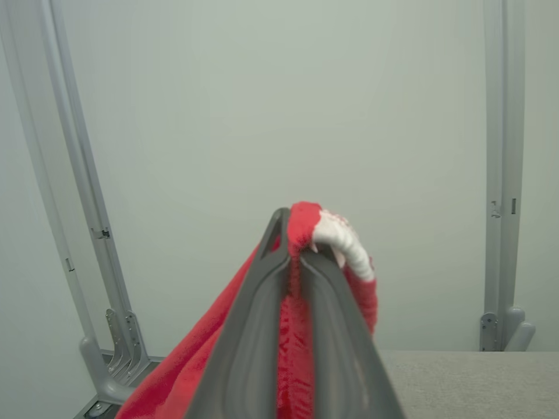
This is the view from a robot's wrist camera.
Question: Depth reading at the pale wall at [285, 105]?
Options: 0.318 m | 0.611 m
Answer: 0.611 m

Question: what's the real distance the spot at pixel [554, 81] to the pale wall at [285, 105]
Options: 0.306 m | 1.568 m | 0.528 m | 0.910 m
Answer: 0.528 m

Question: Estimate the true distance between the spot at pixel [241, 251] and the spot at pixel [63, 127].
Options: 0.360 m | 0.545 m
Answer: 0.545 m

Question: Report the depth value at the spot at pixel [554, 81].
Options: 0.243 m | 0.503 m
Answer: 0.503 m

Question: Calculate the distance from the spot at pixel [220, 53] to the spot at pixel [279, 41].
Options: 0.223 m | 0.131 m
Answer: 0.131 m

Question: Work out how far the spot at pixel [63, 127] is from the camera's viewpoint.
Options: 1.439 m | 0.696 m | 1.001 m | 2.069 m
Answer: 0.696 m

